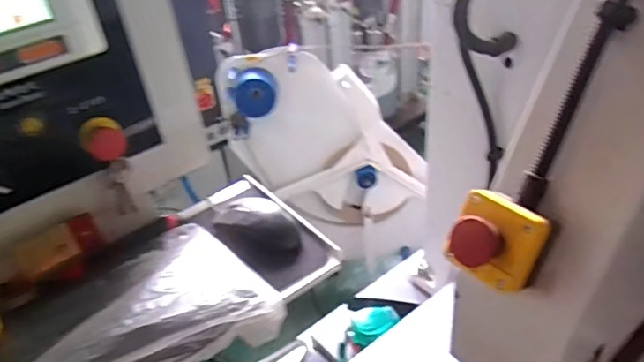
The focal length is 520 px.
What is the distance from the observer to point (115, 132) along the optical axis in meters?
0.59

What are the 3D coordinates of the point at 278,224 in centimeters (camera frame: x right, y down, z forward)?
(-5.0, 5.0, 59.4)

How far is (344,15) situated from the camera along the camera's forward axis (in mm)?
2216

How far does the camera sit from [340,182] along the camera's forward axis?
65.83 inches

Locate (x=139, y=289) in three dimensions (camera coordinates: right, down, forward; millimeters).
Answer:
(-172, 102, 492)

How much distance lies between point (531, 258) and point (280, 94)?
1.20 metres

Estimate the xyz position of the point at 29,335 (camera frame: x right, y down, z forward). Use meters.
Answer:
(-0.276, 0.146, 0.491)

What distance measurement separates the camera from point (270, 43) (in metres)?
2.06

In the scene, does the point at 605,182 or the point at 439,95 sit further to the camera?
the point at 439,95

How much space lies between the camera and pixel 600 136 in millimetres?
411

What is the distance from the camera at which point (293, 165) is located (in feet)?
5.44

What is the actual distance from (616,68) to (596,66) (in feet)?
0.04

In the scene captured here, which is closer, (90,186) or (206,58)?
(90,186)

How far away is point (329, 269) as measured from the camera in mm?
562

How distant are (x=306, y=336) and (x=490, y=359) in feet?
1.99

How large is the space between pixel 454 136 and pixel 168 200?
1319 millimetres

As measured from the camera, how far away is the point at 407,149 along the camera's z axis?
5.437 ft

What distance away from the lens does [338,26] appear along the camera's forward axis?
2.18 meters

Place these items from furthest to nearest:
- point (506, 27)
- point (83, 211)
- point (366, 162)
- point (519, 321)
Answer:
1. point (366, 162)
2. point (506, 27)
3. point (83, 211)
4. point (519, 321)

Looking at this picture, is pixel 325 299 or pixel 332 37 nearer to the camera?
pixel 325 299

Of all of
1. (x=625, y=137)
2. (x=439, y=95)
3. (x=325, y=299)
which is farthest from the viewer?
(x=325, y=299)

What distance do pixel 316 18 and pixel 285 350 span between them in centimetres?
146.0

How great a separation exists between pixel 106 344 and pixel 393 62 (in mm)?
2180
